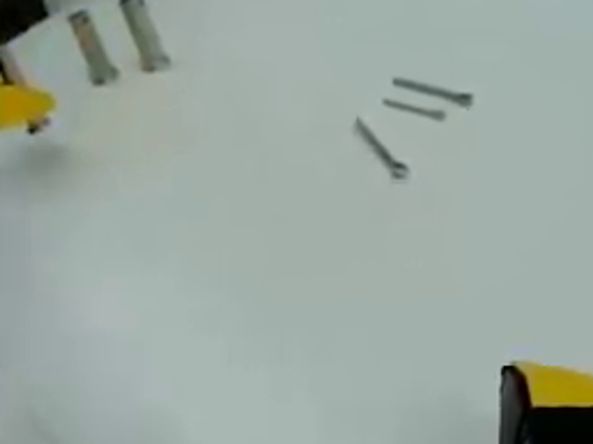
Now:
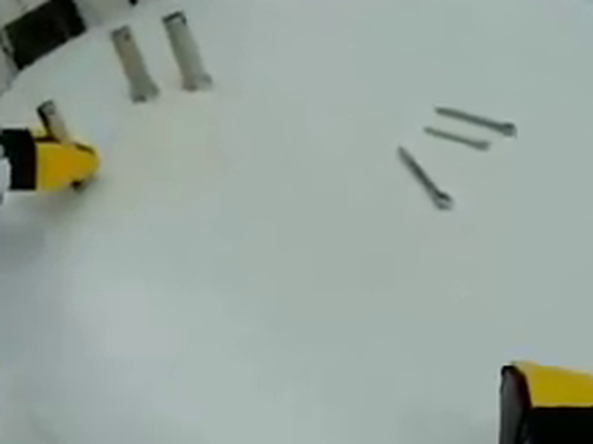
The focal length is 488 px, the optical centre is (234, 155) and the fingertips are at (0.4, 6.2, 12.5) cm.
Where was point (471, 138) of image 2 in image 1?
[427, 109]
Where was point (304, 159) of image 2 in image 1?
[262, 134]
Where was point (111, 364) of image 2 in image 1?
[82, 343]
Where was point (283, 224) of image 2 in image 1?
[242, 198]
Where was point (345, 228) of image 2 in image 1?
[303, 201]
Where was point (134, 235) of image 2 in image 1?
[98, 214]
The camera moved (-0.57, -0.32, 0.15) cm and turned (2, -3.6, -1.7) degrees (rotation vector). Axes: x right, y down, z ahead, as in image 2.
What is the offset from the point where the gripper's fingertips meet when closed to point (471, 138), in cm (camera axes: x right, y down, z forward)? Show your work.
In image 1: (427, 109)
Lens distortion: too large to triangulate
Depth ≈ 25.1 cm
Right of the camera ≈ 13.3 cm
Down from the camera ≈ -0.9 cm
Offset = (right, down, depth) - fingertips = (13.3, -0.9, 25.1) - (0.4, 6.2, 12.5) = (12.9, -7.1, 12.6) cm
Between the fingers? no
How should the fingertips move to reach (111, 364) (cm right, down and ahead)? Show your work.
In image 1: (82, 343)
Lens distortion: too large to triangulate
Depth ≈ 19.7 cm
Right of the camera ≈ -5.4 cm
Down from the camera ≈ 9.3 cm
Offset = (right, down, depth) - fingertips = (-5.4, 9.3, 19.7) - (0.4, 6.2, 12.5) = (-5.8, 3.1, 7.2) cm
Between the fingers? no
